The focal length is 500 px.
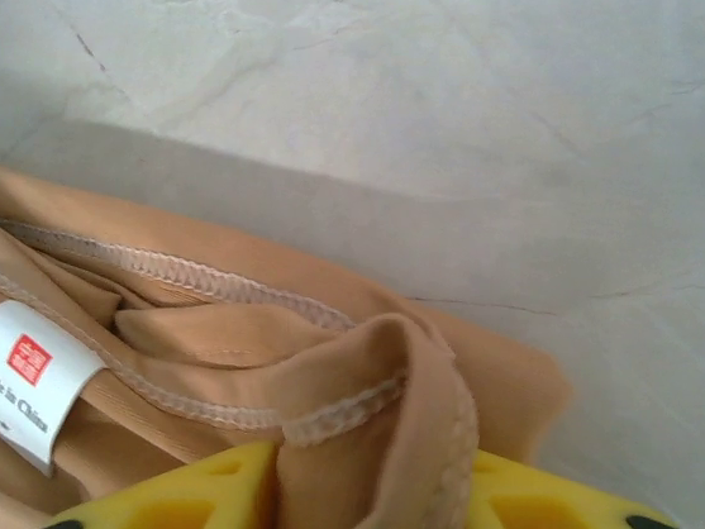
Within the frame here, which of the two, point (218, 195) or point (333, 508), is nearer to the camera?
point (333, 508)

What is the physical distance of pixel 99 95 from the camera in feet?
0.49

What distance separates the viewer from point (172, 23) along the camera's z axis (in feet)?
0.47

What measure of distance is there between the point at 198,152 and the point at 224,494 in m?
0.10

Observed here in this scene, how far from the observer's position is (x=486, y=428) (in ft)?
0.32

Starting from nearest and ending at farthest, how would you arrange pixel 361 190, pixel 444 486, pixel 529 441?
pixel 444 486, pixel 529 441, pixel 361 190

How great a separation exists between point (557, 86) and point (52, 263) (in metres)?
0.12

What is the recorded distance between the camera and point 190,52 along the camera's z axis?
140 millimetres

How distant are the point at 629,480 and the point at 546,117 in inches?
3.04

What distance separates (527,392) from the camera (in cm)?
9.7

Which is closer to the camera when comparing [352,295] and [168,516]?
[168,516]

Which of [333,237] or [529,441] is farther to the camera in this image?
[333,237]

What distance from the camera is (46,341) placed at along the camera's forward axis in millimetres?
100

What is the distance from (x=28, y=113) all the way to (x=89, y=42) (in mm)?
32

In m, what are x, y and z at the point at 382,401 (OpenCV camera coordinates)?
(0.005, 0.022, 0.078)

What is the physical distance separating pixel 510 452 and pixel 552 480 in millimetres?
28

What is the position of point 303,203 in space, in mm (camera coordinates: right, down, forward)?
(-13, -15, 126)

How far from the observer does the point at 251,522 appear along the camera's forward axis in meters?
0.07

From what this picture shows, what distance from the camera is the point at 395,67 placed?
12.0 centimetres

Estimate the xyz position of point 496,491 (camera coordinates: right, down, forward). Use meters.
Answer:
(0.020, 0.032, 0.069)

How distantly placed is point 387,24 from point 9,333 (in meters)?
0.11

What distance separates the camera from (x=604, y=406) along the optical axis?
0.334 feet

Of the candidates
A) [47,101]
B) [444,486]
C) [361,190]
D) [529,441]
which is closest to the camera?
[444,486]
